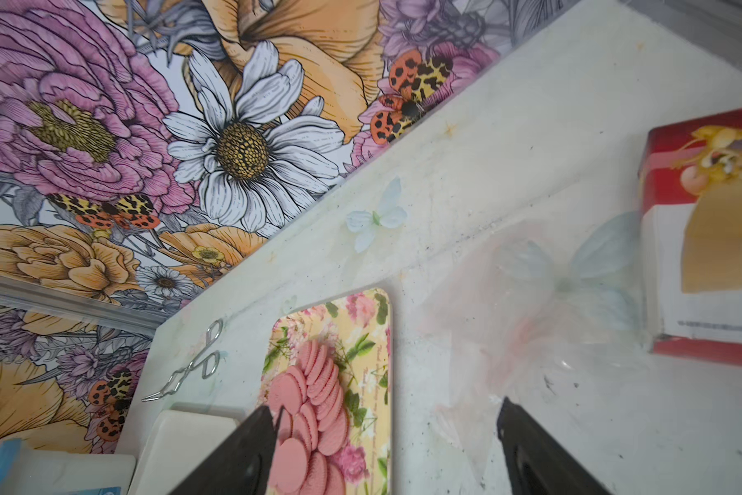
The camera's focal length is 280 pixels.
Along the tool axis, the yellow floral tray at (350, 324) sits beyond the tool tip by 20.7 cm.
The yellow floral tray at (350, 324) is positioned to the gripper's left.
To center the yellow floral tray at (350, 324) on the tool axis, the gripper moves 4.9 cm to the left and 13.0 cm down.
